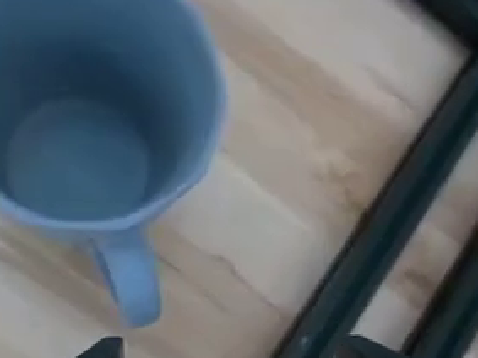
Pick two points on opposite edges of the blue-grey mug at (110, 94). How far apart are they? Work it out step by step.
Physical size ≈ 8.5 cm
Endpoints: (6, 215), (188, 6)
Apparent size = √((188 − 6)² + (215 − 6)²) = 277 px
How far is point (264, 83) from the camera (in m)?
0.280
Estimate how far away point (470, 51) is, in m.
0.303
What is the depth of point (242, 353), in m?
0.265
